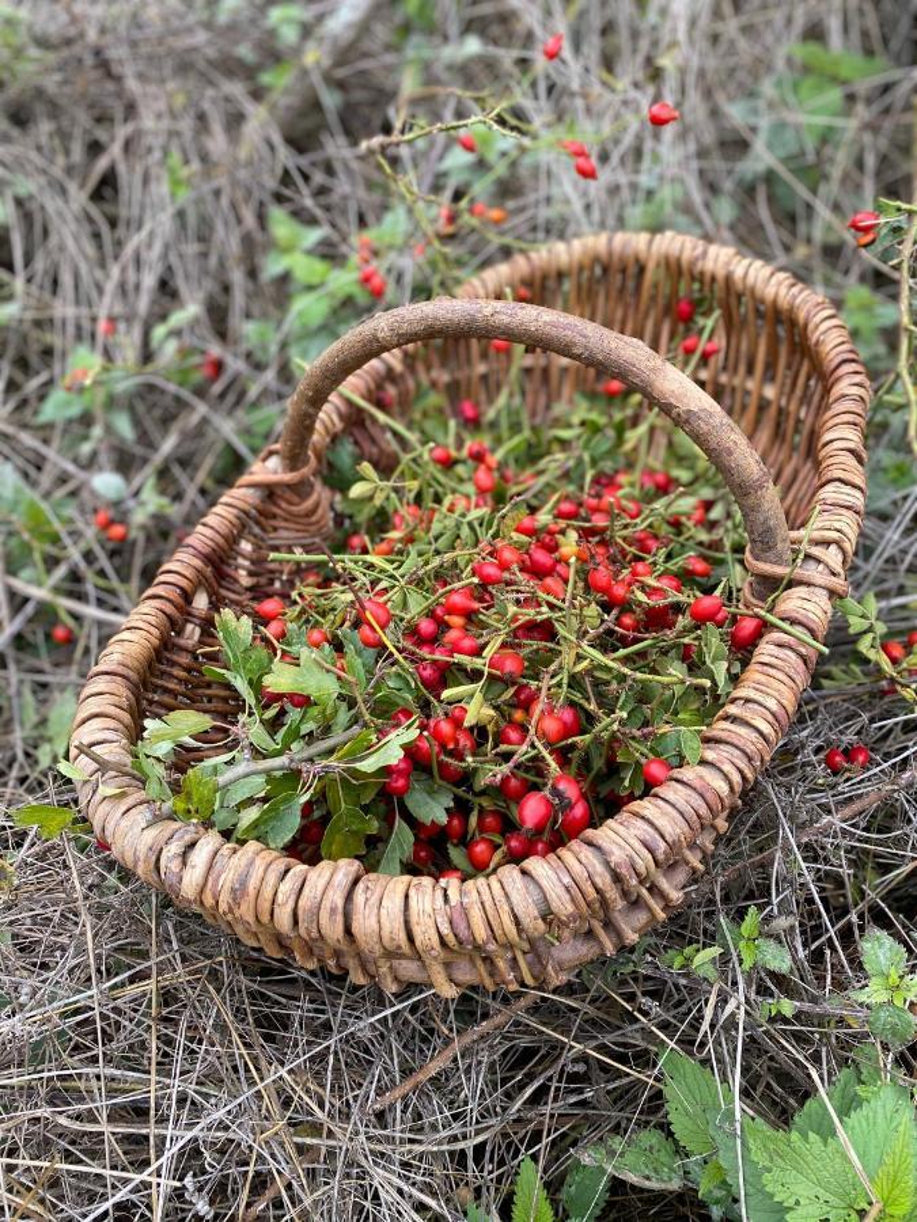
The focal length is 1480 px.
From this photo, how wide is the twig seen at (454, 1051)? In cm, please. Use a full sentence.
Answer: Side to side, the width of the twig seen at (454, 1051) is about 0.5 cm.
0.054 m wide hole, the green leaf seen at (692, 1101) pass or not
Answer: yes
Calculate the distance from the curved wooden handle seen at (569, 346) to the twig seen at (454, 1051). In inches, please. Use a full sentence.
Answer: The Euclidean distance from the curved wooden handle seen at (569, 346) to the twig seen at (454, 1051) measures 11.2 in.
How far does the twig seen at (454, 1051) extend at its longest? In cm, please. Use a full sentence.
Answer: At full length, the twig seen at (454, 1051) measures close to 8.2 cm.
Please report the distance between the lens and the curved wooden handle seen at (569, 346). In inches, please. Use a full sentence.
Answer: The curved wooden handle seen at (569, 346) appears at a camera distance of 23.3 in.
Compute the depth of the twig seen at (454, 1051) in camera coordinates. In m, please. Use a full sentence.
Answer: Looking through the camera, the twig seen at (454, 1051) is about 0.592 m away.
